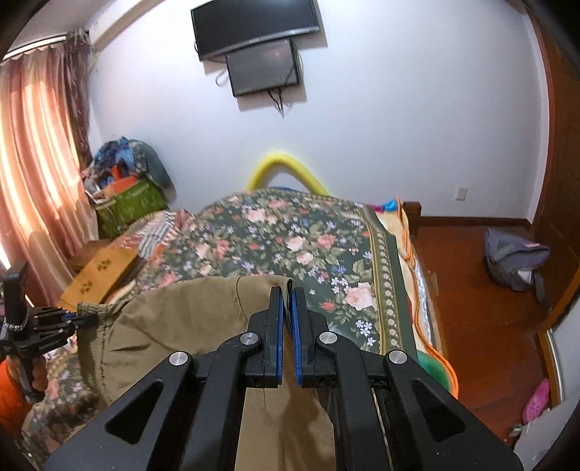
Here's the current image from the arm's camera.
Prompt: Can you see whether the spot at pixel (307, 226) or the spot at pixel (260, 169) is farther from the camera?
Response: the spot at pixel (260, 169)

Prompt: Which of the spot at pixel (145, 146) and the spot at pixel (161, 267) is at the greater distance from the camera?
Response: the spot at pixel (145, 146)

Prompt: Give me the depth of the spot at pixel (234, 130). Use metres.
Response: ~1.34 m

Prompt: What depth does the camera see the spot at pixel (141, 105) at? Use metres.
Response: ~1.27 m

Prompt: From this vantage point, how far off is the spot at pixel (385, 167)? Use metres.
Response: ~1.30 m

